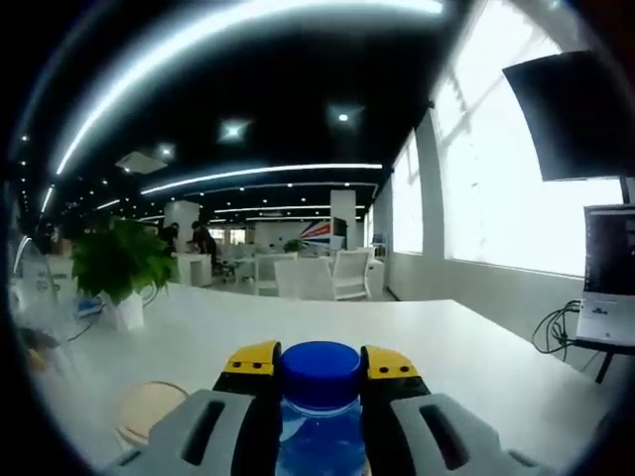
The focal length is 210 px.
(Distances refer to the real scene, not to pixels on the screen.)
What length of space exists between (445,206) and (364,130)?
2064 millimetres

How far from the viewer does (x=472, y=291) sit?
128.0 centimetres

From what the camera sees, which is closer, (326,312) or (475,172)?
(326,312)

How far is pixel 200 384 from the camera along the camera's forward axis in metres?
0.271

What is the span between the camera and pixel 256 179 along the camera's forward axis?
4537mm

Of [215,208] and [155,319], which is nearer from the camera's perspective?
[155,319]

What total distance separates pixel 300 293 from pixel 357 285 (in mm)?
967

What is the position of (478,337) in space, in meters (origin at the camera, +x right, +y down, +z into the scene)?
(0.416, 0.256, 0.419)

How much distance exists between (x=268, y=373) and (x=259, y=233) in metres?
5.146

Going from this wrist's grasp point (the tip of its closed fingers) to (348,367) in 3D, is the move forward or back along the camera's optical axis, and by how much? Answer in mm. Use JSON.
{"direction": "back", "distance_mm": 49}

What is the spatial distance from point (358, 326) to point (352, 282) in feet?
5.109

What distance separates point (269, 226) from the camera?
16.500ft

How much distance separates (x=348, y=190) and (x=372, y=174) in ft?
2.295

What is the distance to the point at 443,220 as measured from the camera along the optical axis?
6.134ft

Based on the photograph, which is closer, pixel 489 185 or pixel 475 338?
pixel 475 338

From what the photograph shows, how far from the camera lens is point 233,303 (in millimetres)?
822

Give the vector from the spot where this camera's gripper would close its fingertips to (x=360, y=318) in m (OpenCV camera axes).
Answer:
(0.109, 0.207, 0.569)

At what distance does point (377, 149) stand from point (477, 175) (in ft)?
9.018

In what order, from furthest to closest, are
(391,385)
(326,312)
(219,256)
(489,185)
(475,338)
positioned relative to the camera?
1. (219,256)
2. (489,185)
3. (326,312)
4. (475,338)
5. (391,385)

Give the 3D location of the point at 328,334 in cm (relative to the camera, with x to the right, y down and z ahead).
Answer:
(0.8, 26.3, 56.9)

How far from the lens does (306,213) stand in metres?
5.068

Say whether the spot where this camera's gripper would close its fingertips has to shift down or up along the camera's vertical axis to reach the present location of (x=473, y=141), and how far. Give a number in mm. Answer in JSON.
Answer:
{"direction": "up", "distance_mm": 884}

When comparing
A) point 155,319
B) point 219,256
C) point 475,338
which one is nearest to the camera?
point 475,338

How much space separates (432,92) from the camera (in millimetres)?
1724

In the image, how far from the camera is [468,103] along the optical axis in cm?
114.4

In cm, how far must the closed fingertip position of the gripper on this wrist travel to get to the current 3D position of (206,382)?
34.7

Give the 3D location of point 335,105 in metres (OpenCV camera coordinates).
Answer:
(0.135, -1.934, 2.481)
